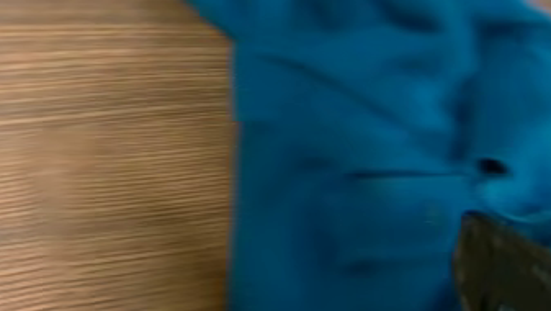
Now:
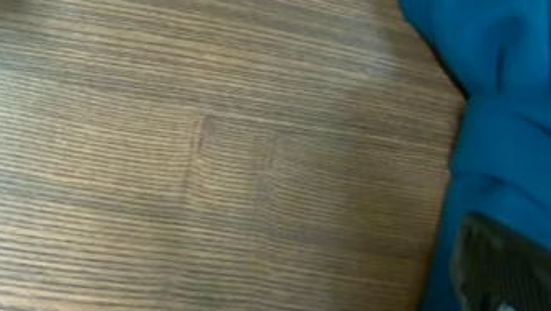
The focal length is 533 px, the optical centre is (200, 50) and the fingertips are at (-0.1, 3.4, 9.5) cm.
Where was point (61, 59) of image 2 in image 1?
out of view
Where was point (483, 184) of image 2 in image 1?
[253, 129]
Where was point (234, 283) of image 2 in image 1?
[30, 295]
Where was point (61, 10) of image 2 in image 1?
out of view
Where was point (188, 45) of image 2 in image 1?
out of view
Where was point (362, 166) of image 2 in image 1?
[146, 140]
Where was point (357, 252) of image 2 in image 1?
[157, 226]
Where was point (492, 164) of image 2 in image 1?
[262, 106]
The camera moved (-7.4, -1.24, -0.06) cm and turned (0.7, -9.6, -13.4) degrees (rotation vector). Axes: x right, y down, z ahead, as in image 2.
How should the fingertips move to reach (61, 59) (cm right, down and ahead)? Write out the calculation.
Match in image 1: out of view, so can't triangulate
Depth ≈ 23.7 cm
Right of the camera = (x − centre x) × depth ÷ focal length = (61 − 200) × 23.7 ÷ 533 = -6.2 cm
Down from the camera = (y − centre y) × depth ÷ focal length = (59 − 50) × 23.7 ÷ 533 = 0.4 cm
Offset = (right, down, depth) − fingertips = (-6.2, 0.4, 23.7) − (-0.1, 3.4, 9.5) = (-6.1, -3.0, 14.2) cm
Between the fingers? no
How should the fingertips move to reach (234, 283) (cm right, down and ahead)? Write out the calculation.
Match in image 1: (30, 295)
Lens distortion: small
Corrected for the turn = (30, 295) rotated by (-0.7, 9.6, 13.4) degrees = (73, 257)
Parallax in x = 73 − 234 = -161 px
Pixels from centre = 73 − 200 = -127 px
Depth = (focal length × move right − pixels from centre × move ahead) ÷ parallax = (533 × (-7.4) − (-127) × (-0.06)) ÷ (-161) = (-3944.2 − 7.62) ÷ (-161) = -3951.82 ÷ (-161) = 24.5 cm
Right of the camera = (x − centre x) × depth ÷ focal length = (234 − 200) × 24.5 ÷ 533 = 1.6 cm
Down from the camera = (y − centre y) × depth ÷ focal length = (283 − 50) × 24.5 ÷ 533 = 10.7 cm
Offset = (right, down, depth) − fingertips = (1.6, 10.7, 24.5) − (-0.1, 3.4, 9.5) = (1.7, 7.3, 15.0) cm
Between the fingers? no
